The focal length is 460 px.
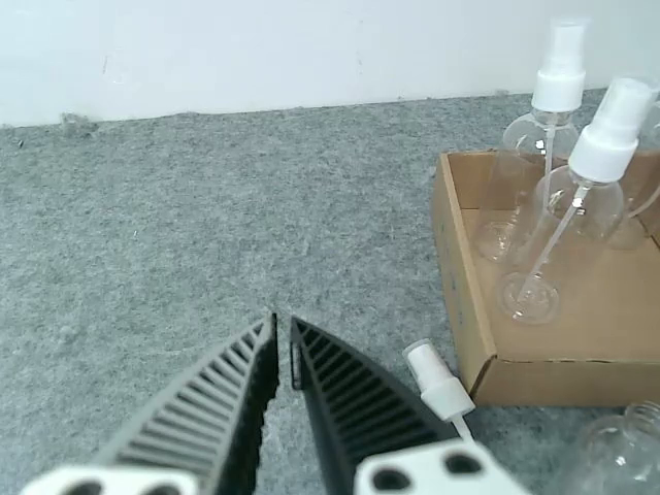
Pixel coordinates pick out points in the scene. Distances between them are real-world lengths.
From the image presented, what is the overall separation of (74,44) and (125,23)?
0.067 m

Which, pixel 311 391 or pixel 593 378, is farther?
pixel 593 378

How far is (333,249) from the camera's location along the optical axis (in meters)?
0.421

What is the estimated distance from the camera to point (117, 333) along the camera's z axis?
36.7 cm

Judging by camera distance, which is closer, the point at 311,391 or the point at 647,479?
the point at 311,391

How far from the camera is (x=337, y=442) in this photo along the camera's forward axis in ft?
0.283

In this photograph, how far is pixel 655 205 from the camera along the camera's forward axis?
0.376m

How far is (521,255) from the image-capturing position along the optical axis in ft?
1.117

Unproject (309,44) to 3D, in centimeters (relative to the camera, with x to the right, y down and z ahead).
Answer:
(-2.3, -23.8, 53.7)

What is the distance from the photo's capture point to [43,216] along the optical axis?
0.457 m

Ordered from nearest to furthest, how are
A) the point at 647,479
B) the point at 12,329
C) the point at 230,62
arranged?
1. the point at 647,479
2. the point at 12,329
3. the point at 230,62

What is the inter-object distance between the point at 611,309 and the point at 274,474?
275mm

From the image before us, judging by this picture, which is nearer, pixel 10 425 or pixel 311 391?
pixel 311 391

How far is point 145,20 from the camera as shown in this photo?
51.2cm

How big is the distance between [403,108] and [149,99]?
312 mm

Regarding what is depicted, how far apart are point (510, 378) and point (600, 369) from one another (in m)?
0.048

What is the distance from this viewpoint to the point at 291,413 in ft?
1.005

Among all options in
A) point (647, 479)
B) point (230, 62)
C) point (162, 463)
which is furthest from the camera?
point (230, 62)

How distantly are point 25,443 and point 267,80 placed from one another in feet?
1.446

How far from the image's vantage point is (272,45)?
21.13 inches

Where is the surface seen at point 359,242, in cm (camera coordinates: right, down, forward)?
(2.7, -0.8, 42.4)

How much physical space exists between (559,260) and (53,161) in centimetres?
50.8

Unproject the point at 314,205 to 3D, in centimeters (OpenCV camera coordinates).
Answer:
(-1.5, -4.5, 45.7)
